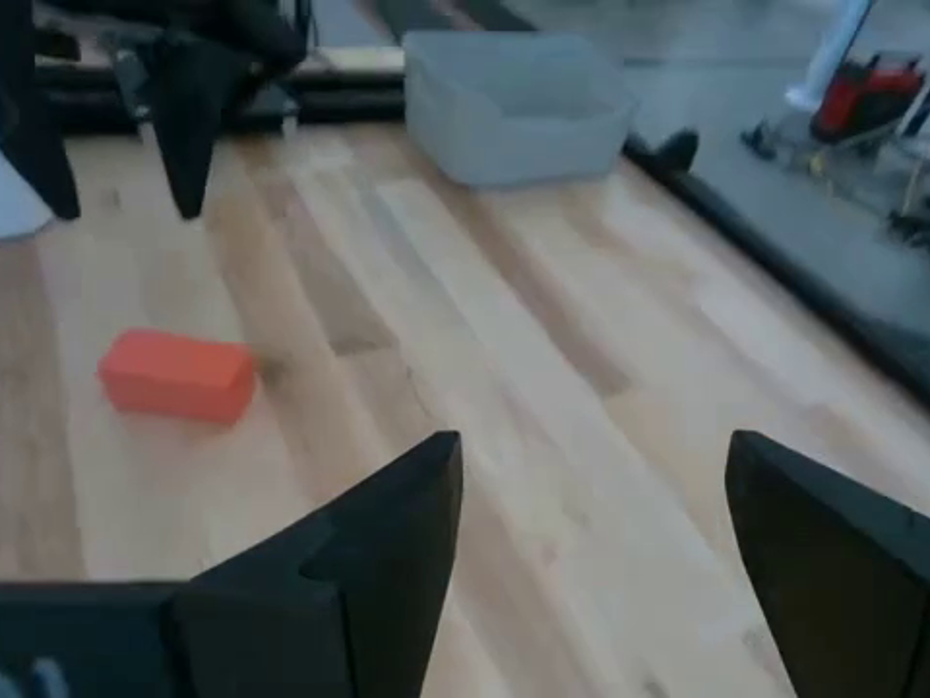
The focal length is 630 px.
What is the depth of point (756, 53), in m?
4.179
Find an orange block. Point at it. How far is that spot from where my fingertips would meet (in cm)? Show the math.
Where the fingertips would meet: pixel (600, 460), depth ~ 10.9 cm
Orange block: pixel (179, 377), depth ~ 29.8 cm
Forward = object depth - fingertip depth = 29.8 - 10.9 = 18.9 cm
Right of the fingertips ~ -18.2 cm
Down from the fingertips ~ -0.7 cm
Total distance = sqrt(forward**2 + right**2 + down**2) = sqrt(18.9**2 + (-18.2)**2 + (-0.7)**2) = 26.2 cm
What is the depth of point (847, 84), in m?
3.178
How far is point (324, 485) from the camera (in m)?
0.305
